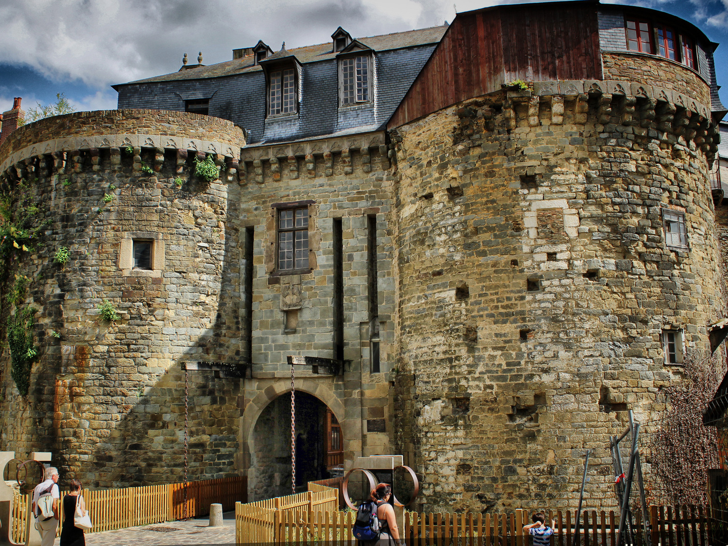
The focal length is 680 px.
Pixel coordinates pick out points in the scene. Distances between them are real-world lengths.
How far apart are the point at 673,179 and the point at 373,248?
7.16m

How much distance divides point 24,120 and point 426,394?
25.1 m

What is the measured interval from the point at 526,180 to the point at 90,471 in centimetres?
1206

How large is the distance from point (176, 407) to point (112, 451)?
1740mm

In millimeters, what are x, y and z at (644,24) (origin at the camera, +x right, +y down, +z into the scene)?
(6201, -5509, 15152)

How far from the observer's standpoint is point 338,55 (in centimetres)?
1862

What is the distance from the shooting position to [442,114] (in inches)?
612

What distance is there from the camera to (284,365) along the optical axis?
57.1 feet

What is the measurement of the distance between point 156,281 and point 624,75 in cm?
1191

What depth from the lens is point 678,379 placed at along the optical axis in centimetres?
1370

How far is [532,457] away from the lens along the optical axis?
13216 mm

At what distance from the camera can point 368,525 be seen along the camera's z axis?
801 centimetres

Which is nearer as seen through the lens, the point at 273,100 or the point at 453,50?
the point at 453,50

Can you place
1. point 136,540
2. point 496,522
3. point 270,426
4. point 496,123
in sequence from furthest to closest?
point 270,426, point 496,123, point 136,540, point 496,522

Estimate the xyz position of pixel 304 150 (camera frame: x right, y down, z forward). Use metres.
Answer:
(-1.57, -3.23, 17.95)

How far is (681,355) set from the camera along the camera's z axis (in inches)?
548

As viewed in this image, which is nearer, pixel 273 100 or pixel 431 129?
pixel 431 129

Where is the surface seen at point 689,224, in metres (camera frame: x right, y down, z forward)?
(7.07, -1.06, 14.90)

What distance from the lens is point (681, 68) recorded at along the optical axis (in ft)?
50.5

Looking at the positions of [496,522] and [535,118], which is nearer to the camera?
[496,522]

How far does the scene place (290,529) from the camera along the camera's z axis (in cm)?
968

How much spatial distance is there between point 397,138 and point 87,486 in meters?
11.1

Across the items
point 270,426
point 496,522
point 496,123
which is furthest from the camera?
point 270,426
